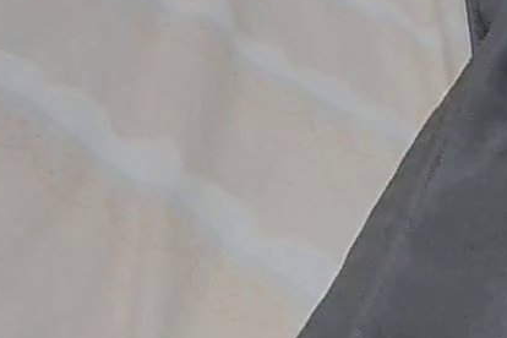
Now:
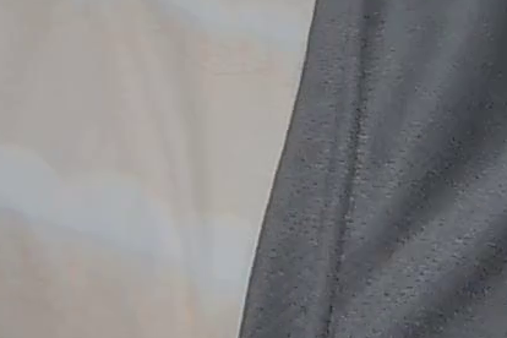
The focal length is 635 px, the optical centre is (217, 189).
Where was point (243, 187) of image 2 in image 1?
out of view
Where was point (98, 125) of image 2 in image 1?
[70, 335]
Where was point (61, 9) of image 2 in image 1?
[87, 192]
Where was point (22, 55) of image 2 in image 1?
[29, 233]
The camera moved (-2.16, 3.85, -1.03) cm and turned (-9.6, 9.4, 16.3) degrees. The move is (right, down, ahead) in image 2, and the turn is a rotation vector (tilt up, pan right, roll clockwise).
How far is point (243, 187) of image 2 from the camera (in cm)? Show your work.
In image 1: out of view, so can't triangulate
Depth ≈ 15.2 cm
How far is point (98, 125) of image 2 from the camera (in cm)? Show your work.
In image 1: (70, 335)
Lens distortion: small
Without the rotation = (70, 335) rotated by (9.6, -9.4, -16.3) degrees = (-4, 282)
Shift in y = 282 - 125 = 157 px
Pixels from centre = 282 - 189 = 93 px
Depth = (focal length * move down - pixels from centre * move ahead) / shift = (635 * 3.85 - 93 * (-1.03)) / 157 = (2444.75 - (-95.79)) / 157 = 2540.54 / 157 = 16.2 cm
